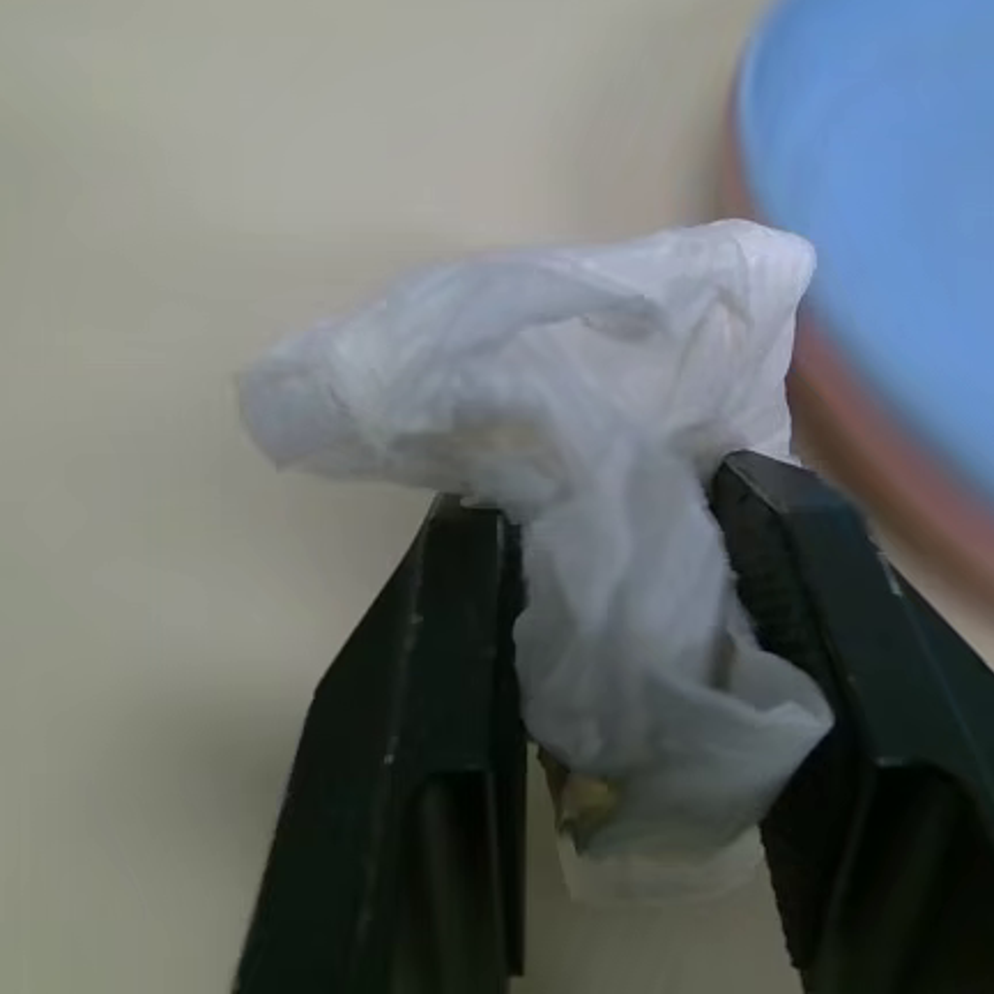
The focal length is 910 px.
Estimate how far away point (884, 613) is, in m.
0.065
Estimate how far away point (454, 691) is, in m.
0.060
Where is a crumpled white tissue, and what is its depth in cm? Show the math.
Position in the image: (580, 419)
Edge pixels: (516, 253), (608, 896)
Size in pixels = √((608 − 516)² + (896 − 253)²) = 650 px
Actual size ≈ 5.4 cm
Distance = focal length × actual size ÷ size in pixels = 910 × 5.4 ÷ 650 = 7.6 cm
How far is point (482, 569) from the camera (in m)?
0.068
